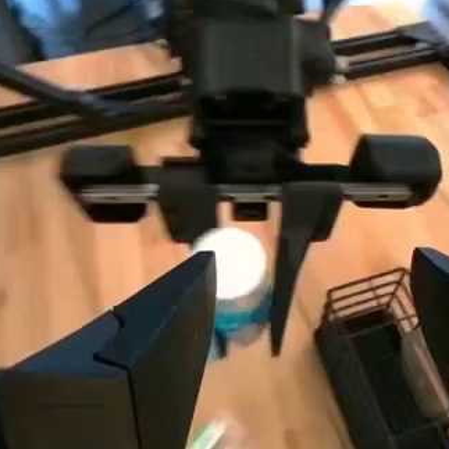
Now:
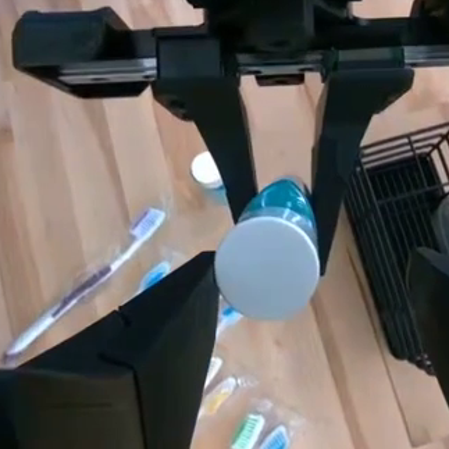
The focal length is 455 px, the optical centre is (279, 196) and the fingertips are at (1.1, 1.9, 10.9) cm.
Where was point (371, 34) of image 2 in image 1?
[314, 171]
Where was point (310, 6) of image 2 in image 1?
[271, 147]
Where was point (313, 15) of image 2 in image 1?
[273, 154]
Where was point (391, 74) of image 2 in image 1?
[329, 189]
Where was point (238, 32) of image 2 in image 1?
[222, 164]
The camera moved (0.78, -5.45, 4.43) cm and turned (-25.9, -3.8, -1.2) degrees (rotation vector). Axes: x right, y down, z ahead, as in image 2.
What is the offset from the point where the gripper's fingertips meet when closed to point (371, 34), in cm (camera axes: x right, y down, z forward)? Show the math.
Same point in image 1: (314, 171)
Lens distortion: small
Without the rotation = (314, 171) rotated by (25.9, 3.8, 1.2) degrees = (355, -57)
Parallax in y = -57 - 34 = -91 px
Pixels from centre = -57 - 196 = -253 px
Depth = (focal length × move down - pixels from centre × move ahead) / parallax = (455 × (-5.45) - (-253) × 4.43) / (-91) = (-2479.75 - (-1120.79)) / (-91) = -1358.96 / (-91) = 14.9 cm
Right of the camera = (x - centre x) × depth / focal length = (371 - 279) × 14.9 / 455 = 3.0 cm
Down from the camera = (y - centre y) × depth / focal length = (34 - 196) × 14.9 / 455 = -5.3 cm
From the fingertips = (right, down, depth) - fingertips = (3.0, -5.3, 14.9) - (1.1, 1.9, 10.9) = (1.9, -7.2, 4.0) cm
Would closing now pinch that exact spot? no
